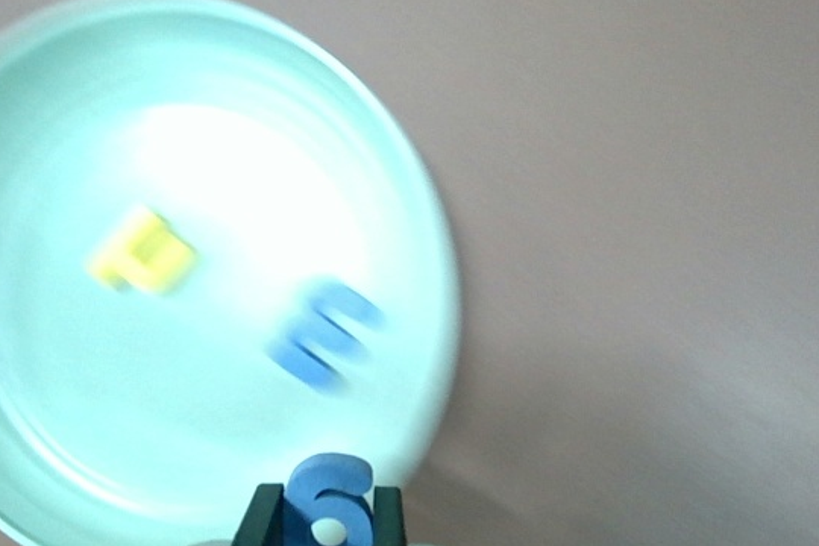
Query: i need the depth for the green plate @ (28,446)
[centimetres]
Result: 22.0 cm
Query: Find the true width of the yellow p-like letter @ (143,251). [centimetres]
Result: 3.0 cm
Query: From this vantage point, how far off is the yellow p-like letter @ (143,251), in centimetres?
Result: 21.4 cm
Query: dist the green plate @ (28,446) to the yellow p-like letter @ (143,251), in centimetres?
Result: 8.7 cm
